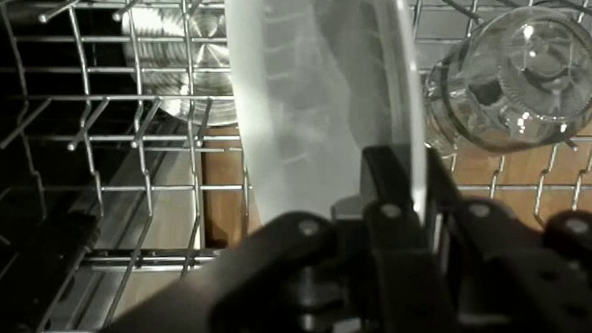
Input: Tell me the distance between the camera and point [333, 71]. In mm, please. Just the number.
Output: 211
Input: Is point [350, 326] at less than 300 mm from the camera? True or false?
Output: true
Input: Distance between point [350, 326] and point [526, 107] please
In mm, please. Just the number.
Output: 219
Input: From where this photo was taken, how far away is point [515, 4]? In mm, please. Just the number.
Output: 423
Input: What distance separates point [280, 144] from the camera? In mm, please. Just the number.
Output: 260
Input: Does point [468, 107] appear closer to the camera than point [434, 183] in this picture? True or false?
Output: false
Input: i need the depth for point [526, 107]
In mm, please. Just the number.
Output: 310
